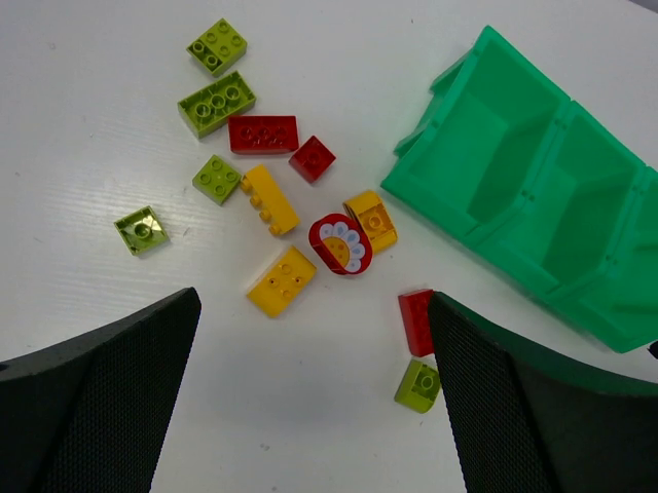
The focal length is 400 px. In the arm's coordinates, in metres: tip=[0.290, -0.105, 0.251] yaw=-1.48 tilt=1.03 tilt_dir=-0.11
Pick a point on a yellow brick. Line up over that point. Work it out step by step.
Yellow brick: pixel (291, 272)
Going straight down, the gripper lands at: (248, 296)
Error right in the image ≈ 0.035 m
Error up in the image ≈ 0.021 m
Image right, in the arm's axes = (cos(yaw), sin(yaw)) = (cos(-1.48), sin(-1.48)) = (0.091, -0.996)
Image up, in the arm's axes = (-sin(yaw), cos(yaw)) = (0.996, 0.091)
Move = error right · image right + error up · image up = 0.035 · (0.091, -0.996) + 0.021 · (0.996, 0.091) = (0.024, -0.033) m
Target = tip + move = (0.290, -0.105) + (0.024, -0.033) = (0.314, -0.138) m
Length of the move = √(0.024² + (-0.033)²) = 0.041 m
Lined up before the move (within 0.02 m)? 0.041 ≥ 0.02, so no
